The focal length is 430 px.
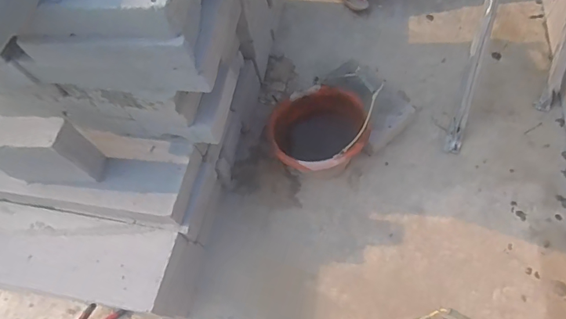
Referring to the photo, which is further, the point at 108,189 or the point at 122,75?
the point at 108,189

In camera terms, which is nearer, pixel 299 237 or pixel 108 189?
pixel 108 189

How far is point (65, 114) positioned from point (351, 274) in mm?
882

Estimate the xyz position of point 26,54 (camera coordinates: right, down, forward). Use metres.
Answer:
(-0.520, -0.214, 0.924)

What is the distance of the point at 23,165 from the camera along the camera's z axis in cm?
111.4

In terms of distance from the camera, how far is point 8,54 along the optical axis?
922 millimetres

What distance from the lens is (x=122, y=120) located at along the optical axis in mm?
1095

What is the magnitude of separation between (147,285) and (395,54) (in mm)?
1122

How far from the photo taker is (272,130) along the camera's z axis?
4.184 feet

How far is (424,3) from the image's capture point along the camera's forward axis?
1.662 meters

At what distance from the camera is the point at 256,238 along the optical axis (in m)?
1.301

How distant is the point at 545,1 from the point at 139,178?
5.153 ft

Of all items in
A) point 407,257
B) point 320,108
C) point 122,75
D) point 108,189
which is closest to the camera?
point 122,75

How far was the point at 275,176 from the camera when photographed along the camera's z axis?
140.2cm

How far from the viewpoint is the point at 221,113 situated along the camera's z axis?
114.4 centimetres

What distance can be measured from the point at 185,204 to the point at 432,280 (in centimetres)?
72.5

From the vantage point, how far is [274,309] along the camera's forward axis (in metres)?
1.235

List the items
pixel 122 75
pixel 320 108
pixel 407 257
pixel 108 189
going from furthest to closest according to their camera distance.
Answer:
pixel 320 108
pixel 407 257
pixel 108 189
pixel 122 75

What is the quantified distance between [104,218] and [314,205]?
1.904ft

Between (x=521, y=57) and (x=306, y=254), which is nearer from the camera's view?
(x=306, y=254)

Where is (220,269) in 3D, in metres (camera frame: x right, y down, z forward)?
(-0.179, 0.323, 1.281)

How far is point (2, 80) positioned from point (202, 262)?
67.8 centimetres

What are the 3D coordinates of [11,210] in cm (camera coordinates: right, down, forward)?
(-72.0, 13.5, 121.8)
